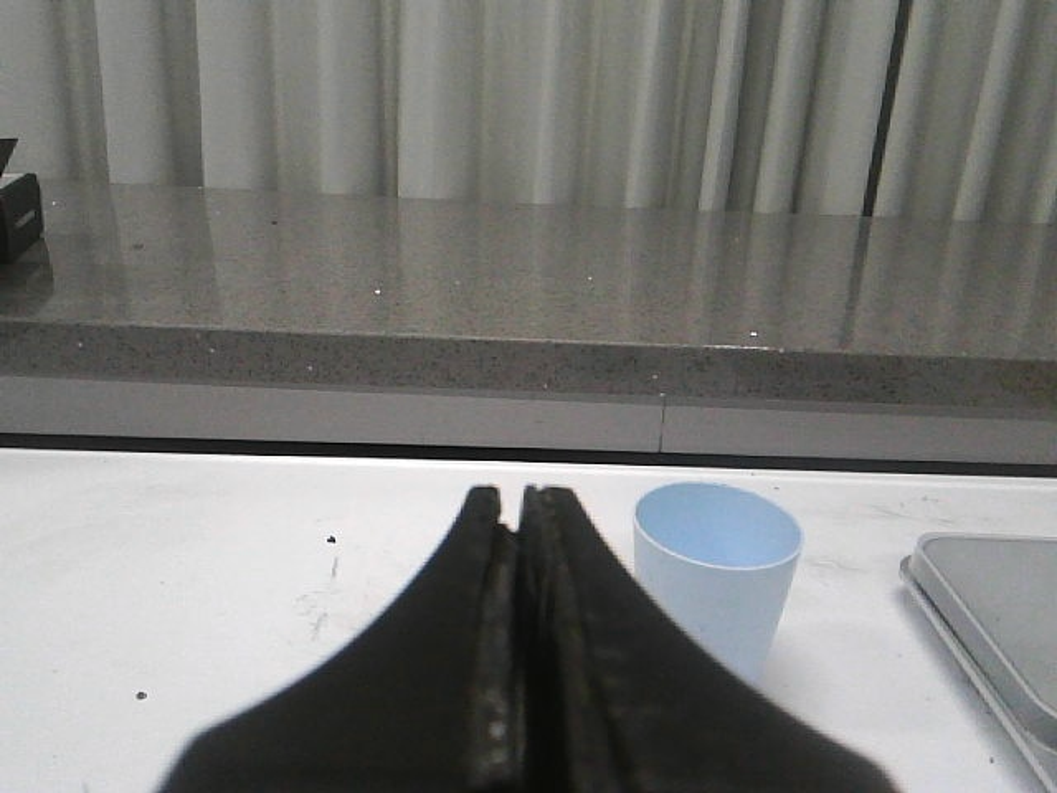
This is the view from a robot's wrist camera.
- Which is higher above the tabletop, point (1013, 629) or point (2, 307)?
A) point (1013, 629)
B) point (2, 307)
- B
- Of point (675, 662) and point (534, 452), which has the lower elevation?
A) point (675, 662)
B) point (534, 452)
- B
